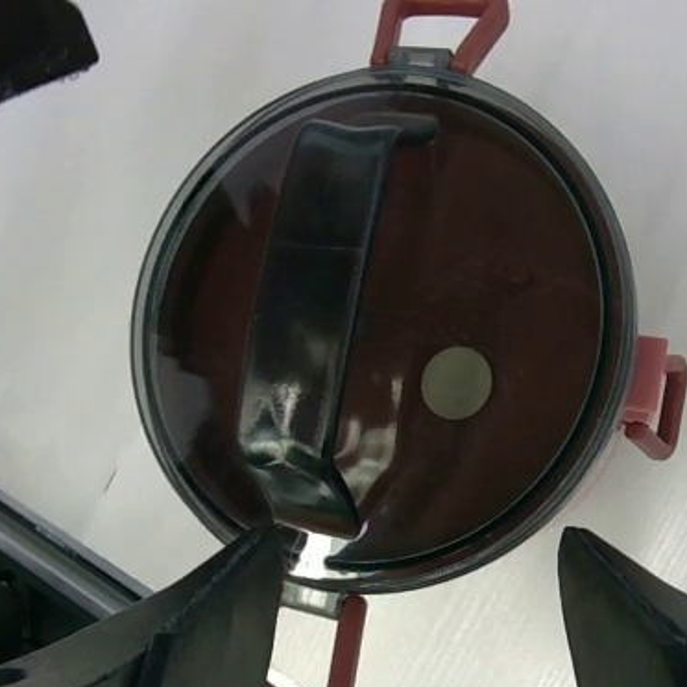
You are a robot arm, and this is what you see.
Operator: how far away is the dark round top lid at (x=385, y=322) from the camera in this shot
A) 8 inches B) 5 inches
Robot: A
